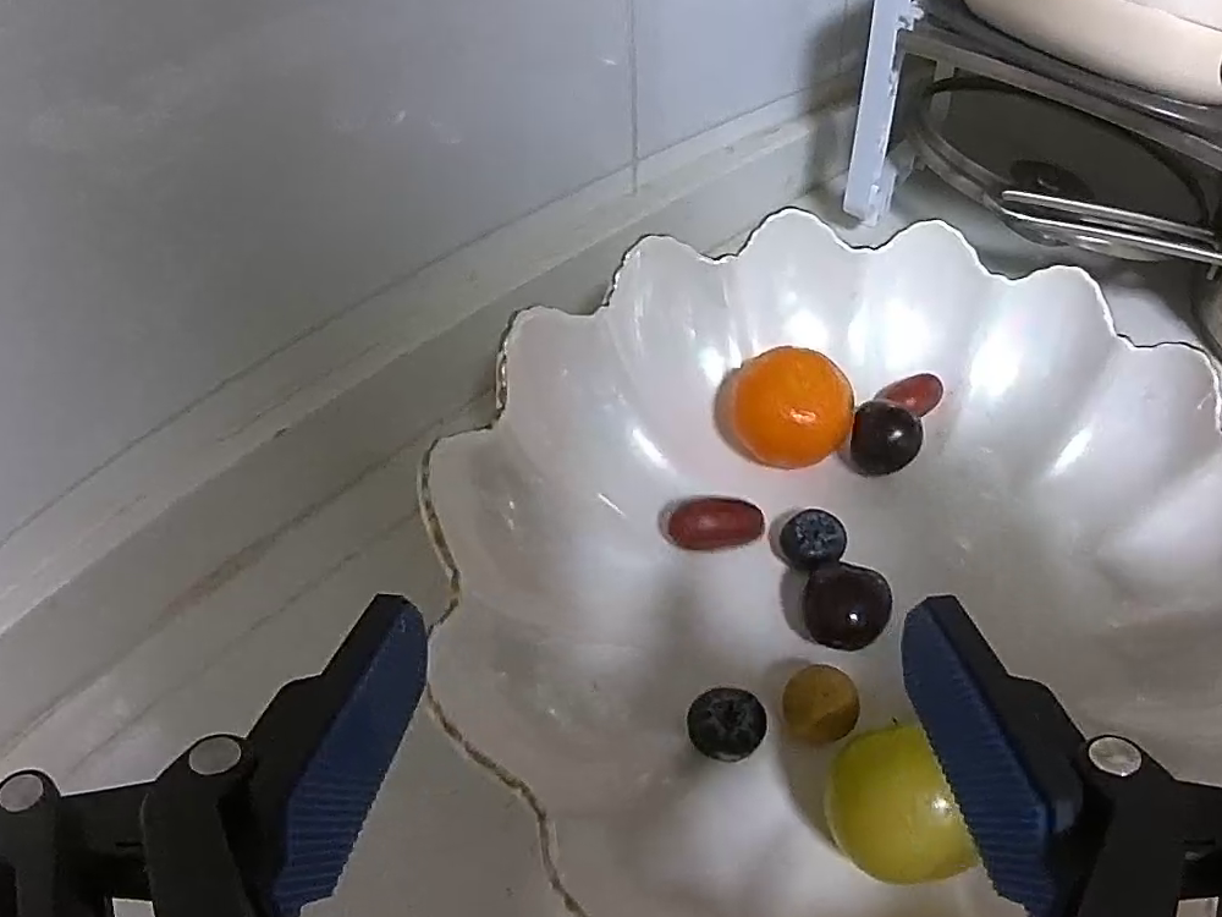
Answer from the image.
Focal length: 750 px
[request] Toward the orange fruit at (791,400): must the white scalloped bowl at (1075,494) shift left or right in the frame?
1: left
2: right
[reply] 1
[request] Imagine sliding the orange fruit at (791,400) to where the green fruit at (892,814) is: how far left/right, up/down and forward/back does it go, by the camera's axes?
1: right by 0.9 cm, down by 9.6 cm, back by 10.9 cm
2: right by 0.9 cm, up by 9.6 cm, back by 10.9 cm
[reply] 1
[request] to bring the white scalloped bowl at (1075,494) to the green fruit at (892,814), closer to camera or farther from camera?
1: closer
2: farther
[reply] 1
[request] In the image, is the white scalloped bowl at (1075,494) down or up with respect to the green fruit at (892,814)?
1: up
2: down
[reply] 1
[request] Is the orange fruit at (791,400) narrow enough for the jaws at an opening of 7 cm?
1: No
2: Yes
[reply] 2
